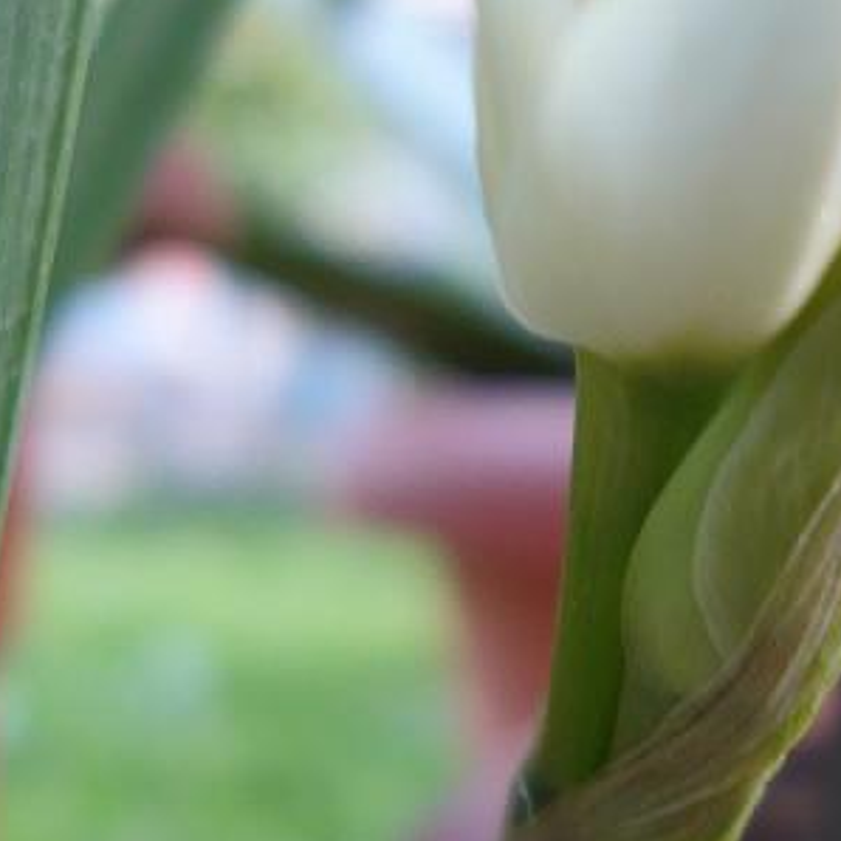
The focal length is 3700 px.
(1) what depth is the spot at pixel (800, 661) at
Solution: 10.9 cm
(2) Estimate how far from the lens the spot at pixel (571, 729) is.
Solution: 11.4 cm
(3) Find the distance between the green flower stem at (599, 554) and the camera.
Solution: 11.4 cm
